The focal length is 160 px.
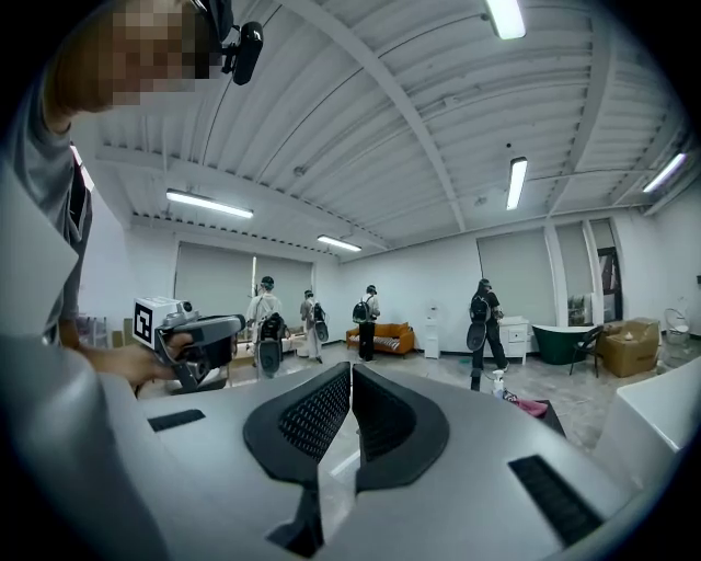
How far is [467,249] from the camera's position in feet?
10.604

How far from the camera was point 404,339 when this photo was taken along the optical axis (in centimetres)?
360.0

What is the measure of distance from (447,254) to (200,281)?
5638mm

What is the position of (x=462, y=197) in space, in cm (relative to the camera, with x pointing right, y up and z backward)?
(179.4, 134.7, -220.1)

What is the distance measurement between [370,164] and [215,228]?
3.406 m

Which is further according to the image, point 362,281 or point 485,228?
point 362,281

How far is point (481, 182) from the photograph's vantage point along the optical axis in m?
1.822

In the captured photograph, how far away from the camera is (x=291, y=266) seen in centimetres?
449.5

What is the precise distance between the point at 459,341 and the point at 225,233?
5745 millimetres

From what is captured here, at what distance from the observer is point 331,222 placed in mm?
2867

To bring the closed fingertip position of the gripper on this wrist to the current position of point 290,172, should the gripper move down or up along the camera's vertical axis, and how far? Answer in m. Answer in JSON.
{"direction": "up", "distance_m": 1.412}

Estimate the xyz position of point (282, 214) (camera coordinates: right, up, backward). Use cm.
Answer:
(-124.7, 121.5, -274.2)

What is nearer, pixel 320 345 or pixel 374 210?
pixel 374 210

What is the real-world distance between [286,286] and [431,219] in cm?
387.7

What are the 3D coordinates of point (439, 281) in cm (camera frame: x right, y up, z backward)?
(207.0, 1.0, -359.8)

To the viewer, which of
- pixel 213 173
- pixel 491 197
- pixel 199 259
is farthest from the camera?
pixel 199 259

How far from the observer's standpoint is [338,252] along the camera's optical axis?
520.8 cm

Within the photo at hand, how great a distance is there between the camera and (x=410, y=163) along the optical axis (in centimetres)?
168.4

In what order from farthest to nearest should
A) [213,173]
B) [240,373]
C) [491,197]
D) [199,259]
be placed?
1. [199,259]
2. [240,373]
3. [491,197]
4. [213,173]

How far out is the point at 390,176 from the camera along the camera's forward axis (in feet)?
6.373

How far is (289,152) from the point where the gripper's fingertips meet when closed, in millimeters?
2103

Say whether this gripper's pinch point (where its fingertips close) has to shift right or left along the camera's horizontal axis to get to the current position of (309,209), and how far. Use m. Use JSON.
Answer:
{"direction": "left", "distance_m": 0.668}

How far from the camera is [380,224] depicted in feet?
10.852

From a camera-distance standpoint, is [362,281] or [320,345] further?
[362,281]

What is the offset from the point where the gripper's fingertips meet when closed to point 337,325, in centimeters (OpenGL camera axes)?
(-42.3, -139.3, -514.7)

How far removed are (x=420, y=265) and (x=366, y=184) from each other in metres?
2.553

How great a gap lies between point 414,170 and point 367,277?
11.132 feet
